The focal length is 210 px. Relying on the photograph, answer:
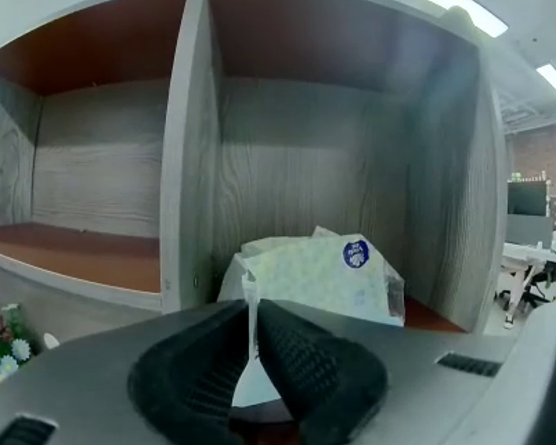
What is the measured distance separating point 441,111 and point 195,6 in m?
0.252

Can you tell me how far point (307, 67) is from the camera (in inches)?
7.57

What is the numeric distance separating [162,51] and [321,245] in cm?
23.8

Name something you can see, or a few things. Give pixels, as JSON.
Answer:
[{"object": "side wall", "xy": [473, 212]}, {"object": "pack", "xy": [327, 272]}]

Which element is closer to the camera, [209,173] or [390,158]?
[209,173]

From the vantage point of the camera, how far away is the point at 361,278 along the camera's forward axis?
0.541 feet

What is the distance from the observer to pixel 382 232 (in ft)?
0.857

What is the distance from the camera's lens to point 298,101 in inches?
8.89

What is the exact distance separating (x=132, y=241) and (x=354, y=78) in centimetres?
32.5

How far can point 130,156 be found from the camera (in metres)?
0.209

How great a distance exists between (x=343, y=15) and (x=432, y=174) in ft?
0.621

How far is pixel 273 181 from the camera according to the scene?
23.6 centimetres

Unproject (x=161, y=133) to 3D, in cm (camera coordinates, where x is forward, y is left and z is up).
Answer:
(21.0, 13.9, 10.4)

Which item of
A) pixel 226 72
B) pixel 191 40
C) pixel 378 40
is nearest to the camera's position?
pixel 191 40

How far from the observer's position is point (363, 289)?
163 mm

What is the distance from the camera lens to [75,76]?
0.496ft

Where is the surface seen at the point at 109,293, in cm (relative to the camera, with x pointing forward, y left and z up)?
(10.2, 9.9, -4.7)

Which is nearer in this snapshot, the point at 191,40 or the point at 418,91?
the point at 191,40
